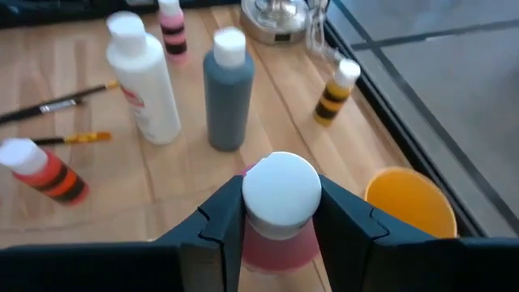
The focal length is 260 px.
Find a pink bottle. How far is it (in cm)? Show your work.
Position in the image: (168, 23)
Edges: (162, 32), (184, 29)
Size in pixels = √((184 - 162)² + (32 - 29)²) = 22 px
Physical size ≈ 3.2 cm
Depth = focal length × physical size / size in pixels = 260 × 3.2 / 22 = 37.8 cm
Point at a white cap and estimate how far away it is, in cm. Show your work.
Position in the image: (281, 182)
Edges: (252, 226), (307, 162)
Size in pixels = √((307 - 252)² + (226 - 162)²) = 84 px
Physical size ≈ 3.0 cm
Depth = focal length × physical size / size in pixels = 260 × 3.0 / 84 = 9.3 cm
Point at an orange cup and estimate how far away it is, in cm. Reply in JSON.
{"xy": [402, 193], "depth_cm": 25.9}
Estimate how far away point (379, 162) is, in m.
0.37
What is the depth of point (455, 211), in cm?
33.0
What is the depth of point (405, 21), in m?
2.10
